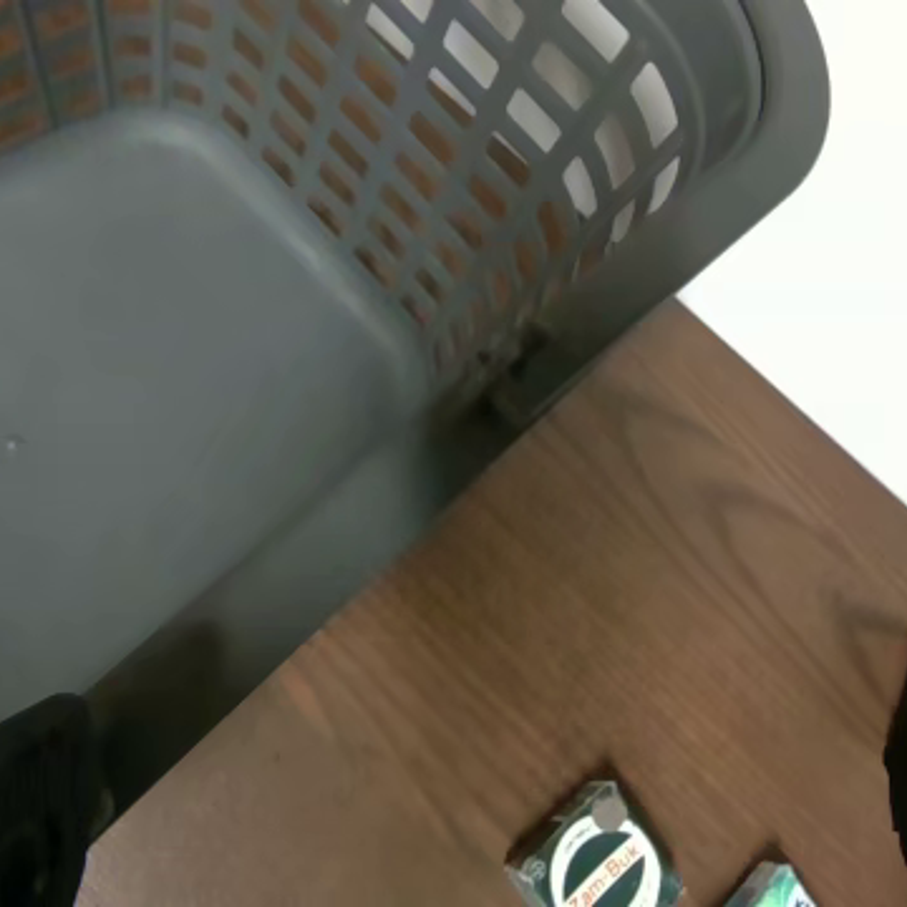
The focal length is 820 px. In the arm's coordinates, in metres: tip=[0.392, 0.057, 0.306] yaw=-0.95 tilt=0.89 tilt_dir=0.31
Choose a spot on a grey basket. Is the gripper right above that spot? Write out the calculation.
Grey basket: at (86, 374)
Spot straight below the gripper: (235, 769)
Offset right in the picture ≈ -0.087 m
Offset up in the picture ≈ 0.164 m
Picture right, in the arm's axes = (cos(yaw), sin(yaw)) = (cos(-0.95), sin(-0.95)) = (0.582, -0.813)
Picture up, in the arm's axes = (-sin(yaw), cos(yaw)) = (0.813, 0.582)
Move = offset right * picture right + offset up * picture up = -0.087 * (0.582, -0.813) + 0.164 * (0.813, 0.582) = (0.083, 0.166) m
Goal = tip + move = (0.392, 0.057) + (0.083, 0.166) = (0.475, 0.223) m
Distance to move = sqrt(0.083^2 + 0.166^2) = 0.186 m
Lined up (within 0.02 m)? 0.186 >= 0.02, so no
